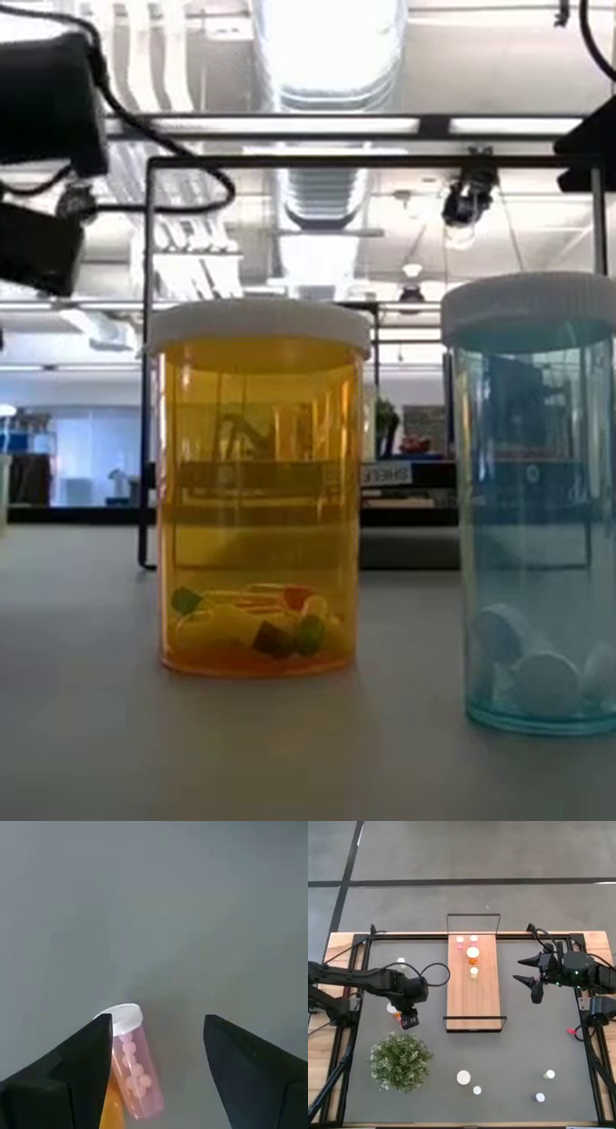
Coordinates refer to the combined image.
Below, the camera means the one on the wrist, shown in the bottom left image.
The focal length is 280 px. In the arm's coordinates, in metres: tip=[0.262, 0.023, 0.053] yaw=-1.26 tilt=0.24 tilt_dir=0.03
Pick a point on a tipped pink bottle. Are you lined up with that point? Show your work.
Tipped pink bottle: at (135, 1062)
Spot straight below the gripper: (145, 998)
Offset right in the image ≈ -0.006 m
Offset up in the image ≈ -0.035 m
Image right, in the arm's axes = (cos(yaw), sin(yaw)) = (cos(-1.26), sin(-1.26)) = (0.306, -0.952)
Image up, in the arm's axes = (-sin(yaw), cos(yaw)) = (0.952, 0.306)
Move = offset right · image right + offset up · image up = -0.006 · (0.306, -0.952) + (-0.035) · (0.952, 0.306) = (-0.035, -0.005) m
New position = tip + move = (0.262, 0.023) + (-0.035, -0.005) = (0.227, 0.018) m
Length of the move = √((-0.035)² + (-0.005)²) = 0.035 m
Lined up (within 0.02 m)? 0.035 ≥ 0.02, so no
